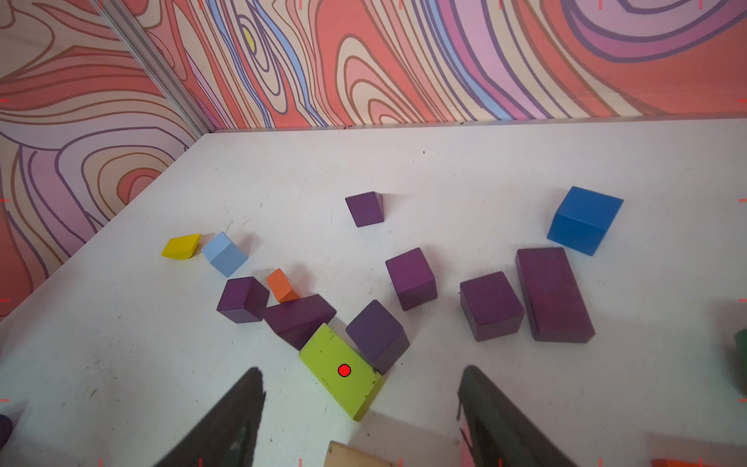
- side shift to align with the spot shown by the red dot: 0.5 in to the left
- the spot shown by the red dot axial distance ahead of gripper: 2.5 in
